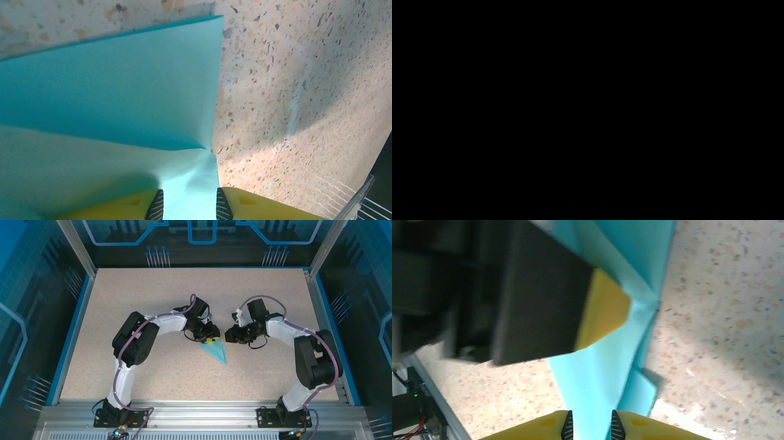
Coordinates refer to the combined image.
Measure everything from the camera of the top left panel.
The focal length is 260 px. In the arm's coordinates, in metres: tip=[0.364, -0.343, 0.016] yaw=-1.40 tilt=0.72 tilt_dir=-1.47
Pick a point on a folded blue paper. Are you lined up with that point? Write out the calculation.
Folded blue paper: at (103, 89)
Going straight down, the gripper lands at: (178, 189)
Gap right in the picture ~ -0.020 m
Gap up in the picture ~ 0.048 m
Picture right, in the arm's axes = (cos(yaw), sin(yaw)) = (cos(-1.40), sin(-1.40)) = (0.170, -0.985)
Picture up, in the arm's axes = (-sin(yaw), cos(yaw)) = (0.985, 0.170)
Move = gap right * picture right + gap up * picture up = -0.020 * (0.170, -0.985) + 0.048 * (0.985, 0.170) = (0.044, 0.028) m
Target = tip + move = (0.364, -0.343) + (0.044, 0.028) = (0.408, -0.315) m
Length of the move = sqrt(0.044**2 + 0.028**2) = 0.052 m
Lined up (within 0.02 m)? 0.052 >= 0.02, so no
